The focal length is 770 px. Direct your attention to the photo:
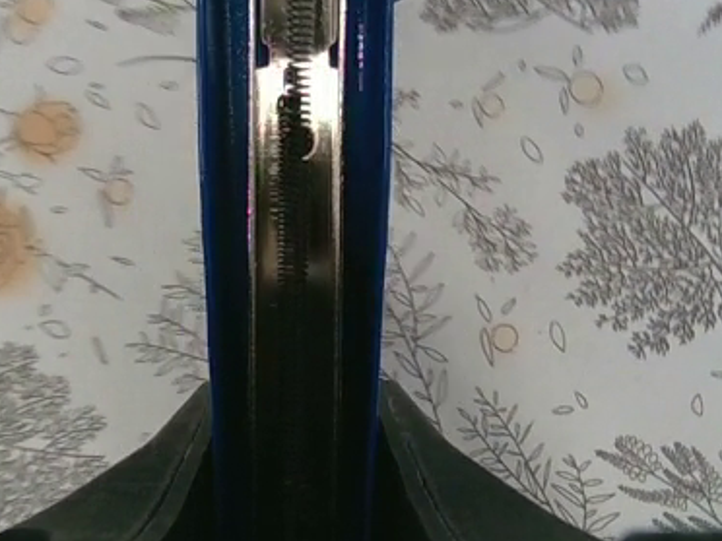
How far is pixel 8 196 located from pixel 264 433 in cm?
15.7

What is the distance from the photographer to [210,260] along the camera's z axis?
0.096 meters

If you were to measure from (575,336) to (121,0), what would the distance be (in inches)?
6.42

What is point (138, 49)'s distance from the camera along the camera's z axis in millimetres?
224

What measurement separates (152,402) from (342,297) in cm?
13.1

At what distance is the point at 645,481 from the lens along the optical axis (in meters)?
0.203

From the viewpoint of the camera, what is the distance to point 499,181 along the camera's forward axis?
0.214 metres

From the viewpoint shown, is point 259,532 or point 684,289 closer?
point 259,532

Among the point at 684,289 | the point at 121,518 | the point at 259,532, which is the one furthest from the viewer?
the point at 684,289

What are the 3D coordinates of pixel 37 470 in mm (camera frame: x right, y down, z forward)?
(-93, 57, 211)

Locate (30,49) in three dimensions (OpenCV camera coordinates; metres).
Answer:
(-0.100, -0.067, 0.226)

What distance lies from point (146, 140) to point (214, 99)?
5.40 inches

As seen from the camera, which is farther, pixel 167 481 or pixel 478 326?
pixel 478 326

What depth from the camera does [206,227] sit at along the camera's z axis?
95mm

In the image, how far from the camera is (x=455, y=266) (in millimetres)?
212

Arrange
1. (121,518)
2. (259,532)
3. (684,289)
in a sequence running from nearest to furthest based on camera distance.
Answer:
(121,518) → (259,532) → (684,289)

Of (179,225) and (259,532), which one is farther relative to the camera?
(179,225)

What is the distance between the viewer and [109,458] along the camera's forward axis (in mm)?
210

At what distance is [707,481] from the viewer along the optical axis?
202 millimetres

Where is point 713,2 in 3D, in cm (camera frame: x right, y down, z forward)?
(9.6, -7.3, 21.7)

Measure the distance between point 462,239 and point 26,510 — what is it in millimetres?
146

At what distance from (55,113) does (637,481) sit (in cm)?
19.4

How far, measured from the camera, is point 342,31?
9.2 cm
